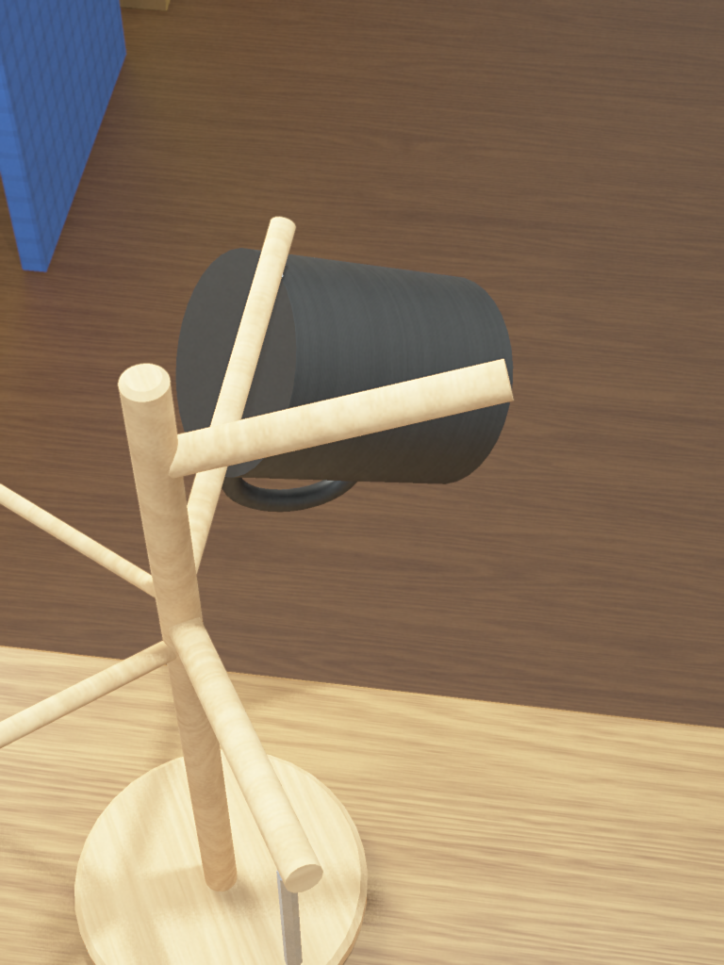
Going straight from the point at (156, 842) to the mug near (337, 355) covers twenty-five centimetres.
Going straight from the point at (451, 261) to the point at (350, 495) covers forty-one centimetres.
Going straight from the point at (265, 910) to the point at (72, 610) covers one hundred seven centimetres.
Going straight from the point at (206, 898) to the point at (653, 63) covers one hundred eighty-eight centimetres.
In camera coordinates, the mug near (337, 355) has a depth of fifty-nine centimetres.
